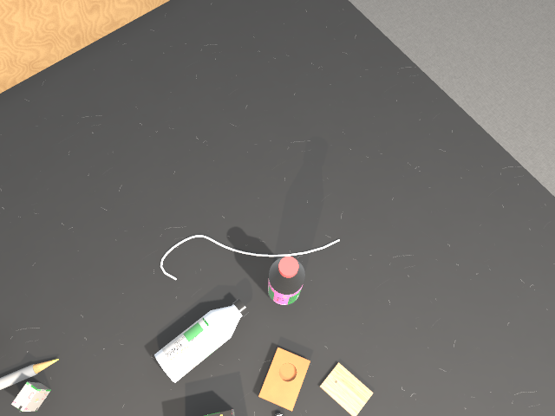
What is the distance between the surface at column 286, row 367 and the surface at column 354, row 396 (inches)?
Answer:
4.9 inches.
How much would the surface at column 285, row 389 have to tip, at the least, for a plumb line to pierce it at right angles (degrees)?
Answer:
0°.
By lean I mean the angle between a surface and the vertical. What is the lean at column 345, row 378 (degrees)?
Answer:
90°.
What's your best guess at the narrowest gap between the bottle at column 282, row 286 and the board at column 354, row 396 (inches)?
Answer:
5.0 inches.
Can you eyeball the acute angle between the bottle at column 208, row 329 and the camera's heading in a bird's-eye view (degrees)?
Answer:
46°.
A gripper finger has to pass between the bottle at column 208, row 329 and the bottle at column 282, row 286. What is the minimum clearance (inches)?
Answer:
1.9 inches.
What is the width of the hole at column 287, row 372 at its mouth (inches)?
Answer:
1.2 inches.
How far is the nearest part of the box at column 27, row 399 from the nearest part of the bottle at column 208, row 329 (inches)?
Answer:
7.2 inches.
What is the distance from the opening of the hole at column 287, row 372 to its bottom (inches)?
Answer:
0.3 inches.
